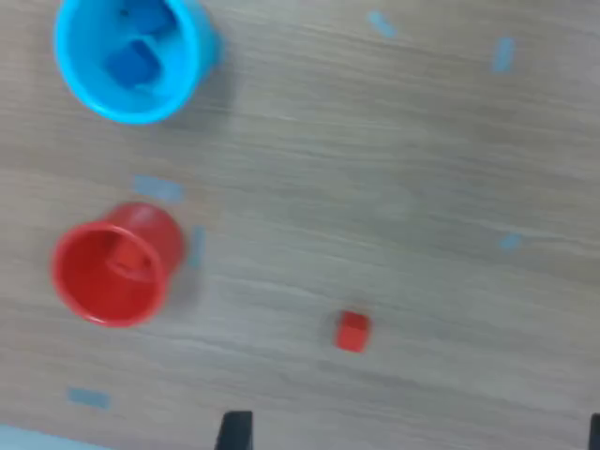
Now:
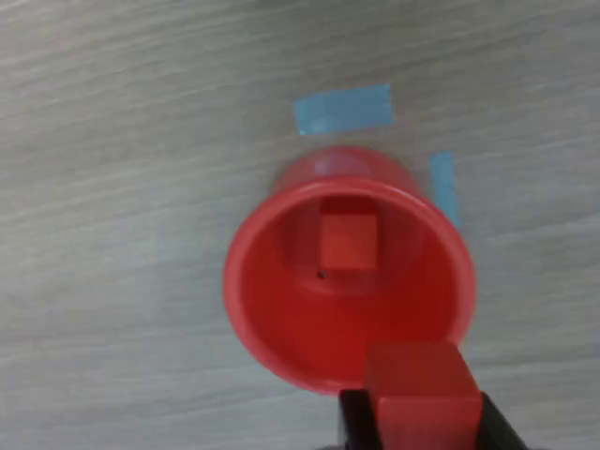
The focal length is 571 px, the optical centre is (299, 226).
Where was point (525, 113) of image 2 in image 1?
[242, 222]
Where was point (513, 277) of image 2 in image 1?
[221, 299]
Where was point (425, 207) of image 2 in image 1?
[153, 252]
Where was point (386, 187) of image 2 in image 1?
[139, 237]
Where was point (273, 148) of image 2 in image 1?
[116, 192]
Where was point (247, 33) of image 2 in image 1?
[118, 135]
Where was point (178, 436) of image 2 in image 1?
[17, 327]
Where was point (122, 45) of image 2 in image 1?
[53, 116]
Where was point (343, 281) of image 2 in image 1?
[133, 272]
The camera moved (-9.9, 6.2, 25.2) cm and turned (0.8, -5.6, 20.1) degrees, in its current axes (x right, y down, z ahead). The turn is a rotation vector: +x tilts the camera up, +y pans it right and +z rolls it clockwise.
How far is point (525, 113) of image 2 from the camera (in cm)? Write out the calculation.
In image 1: (242, 222)
Lens distortion: small
With the camera's turn undone = (242, 222) rotated by (-0.8, 5.6, -20.1) degrees = (300, 240)
Shift in x = 300 − 525 = -225 px
Pixels from centre = 300 − 299 = 1 px
Depth = (focal length × move right − pixels from centre × move ahead) / shift = (571 × (-9.9) − 1 × 25.2) / (-225) = (-5652.9 − 25.2) / (-225) = -5678.1 / (-225) = 25.2 cm
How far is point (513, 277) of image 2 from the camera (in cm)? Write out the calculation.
In image 1: (221, 299)
Lens distortion: small
With the camera's turn undone = (221, 299) rotated by (-0.8, 5.6, -20.1) degrees = (307, 319)
Shift in x = 307 − 513 = -206 px
Pixels from centre = 307 − 299 = 8 px
Depth = (focal length × move right − pixels from centre × move ahead) / shift = (571 × (-9.9) − 8 × 25.2) / (-206) = (-5652.9 − 201.6) / (-206) = -5854.5 / (-206) = 28.4 cm
